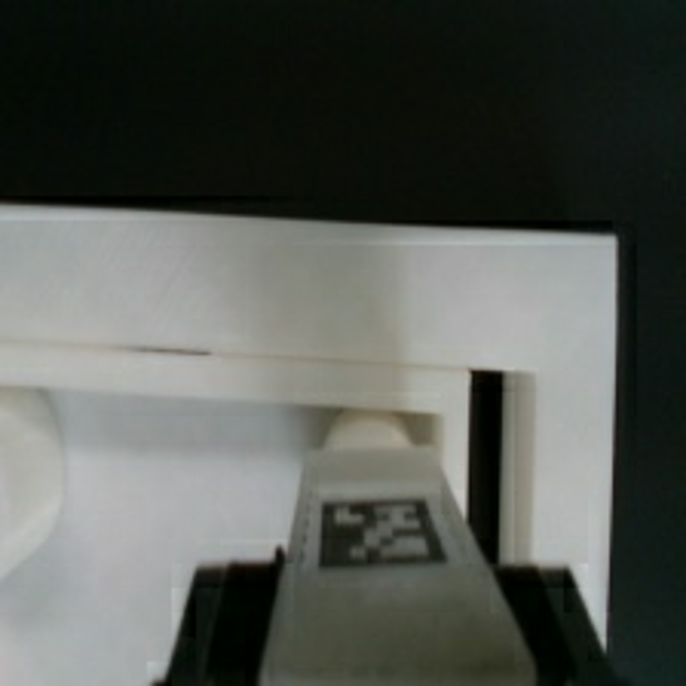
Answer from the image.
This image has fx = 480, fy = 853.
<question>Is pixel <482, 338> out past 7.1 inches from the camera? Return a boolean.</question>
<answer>false</answer>
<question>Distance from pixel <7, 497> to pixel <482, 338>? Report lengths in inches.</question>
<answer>Just about 5.0 inches.</answer>
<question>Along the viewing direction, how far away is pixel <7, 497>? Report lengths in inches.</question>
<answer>It's about 5.0 inches away.</answer>
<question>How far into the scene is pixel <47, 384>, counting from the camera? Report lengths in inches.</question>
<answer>The depth is 5.0 inches.</answer>
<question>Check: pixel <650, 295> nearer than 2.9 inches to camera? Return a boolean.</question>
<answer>false</answer>
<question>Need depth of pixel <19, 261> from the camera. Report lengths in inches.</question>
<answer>About 4.9 inches from the camera.</answer>
